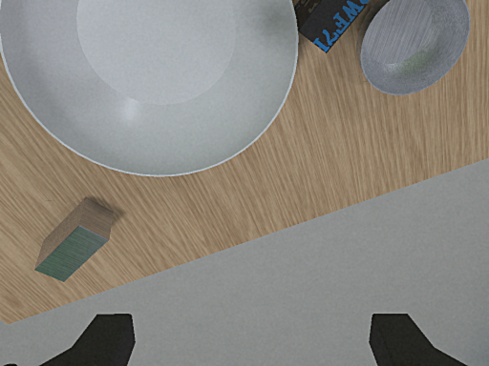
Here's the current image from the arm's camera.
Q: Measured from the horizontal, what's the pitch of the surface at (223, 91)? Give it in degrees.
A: 41 degrees
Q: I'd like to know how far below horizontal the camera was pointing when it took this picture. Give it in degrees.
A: 51 degrees
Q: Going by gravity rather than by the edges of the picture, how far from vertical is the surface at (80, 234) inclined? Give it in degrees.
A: 90 degrees
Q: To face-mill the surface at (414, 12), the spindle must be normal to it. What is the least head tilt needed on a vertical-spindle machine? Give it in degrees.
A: 0 degrees
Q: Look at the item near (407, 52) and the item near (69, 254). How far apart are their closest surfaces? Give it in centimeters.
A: 25.5 cm
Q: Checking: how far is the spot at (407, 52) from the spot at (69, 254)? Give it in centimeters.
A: 33.7 cm
